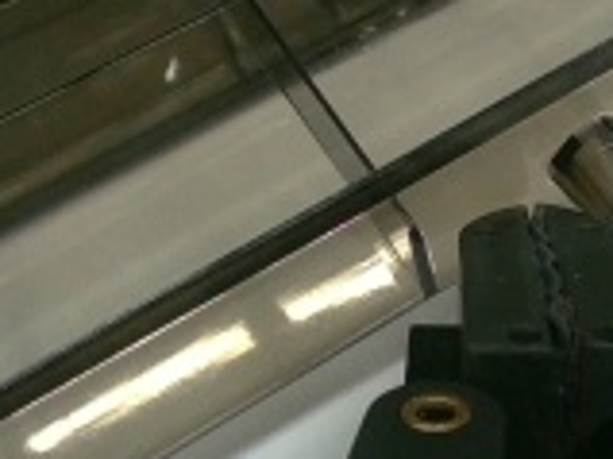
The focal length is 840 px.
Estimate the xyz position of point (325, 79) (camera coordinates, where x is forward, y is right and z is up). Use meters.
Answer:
(0.178, 0.005, 0.031)

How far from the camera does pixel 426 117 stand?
0.165 m

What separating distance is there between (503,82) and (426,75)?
0.016 metres

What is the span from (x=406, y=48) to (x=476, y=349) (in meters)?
0.115

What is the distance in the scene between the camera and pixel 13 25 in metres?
0.211

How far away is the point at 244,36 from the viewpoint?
0.622 ft

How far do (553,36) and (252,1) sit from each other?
0.068m

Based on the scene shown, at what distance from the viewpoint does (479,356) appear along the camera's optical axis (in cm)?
7.4

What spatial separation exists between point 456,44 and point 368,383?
79 mm

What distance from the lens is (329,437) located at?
133mm

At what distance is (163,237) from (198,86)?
3.7cm

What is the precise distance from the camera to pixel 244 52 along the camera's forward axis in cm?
18.7

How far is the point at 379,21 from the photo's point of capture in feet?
0.599

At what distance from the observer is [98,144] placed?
183mm

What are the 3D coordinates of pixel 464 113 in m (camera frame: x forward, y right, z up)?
(0.163, 0.031, 0.023)

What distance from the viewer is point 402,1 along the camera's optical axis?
0.599 ft

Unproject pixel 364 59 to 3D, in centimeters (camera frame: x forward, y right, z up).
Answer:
(17.9, 1.3, 3.6)
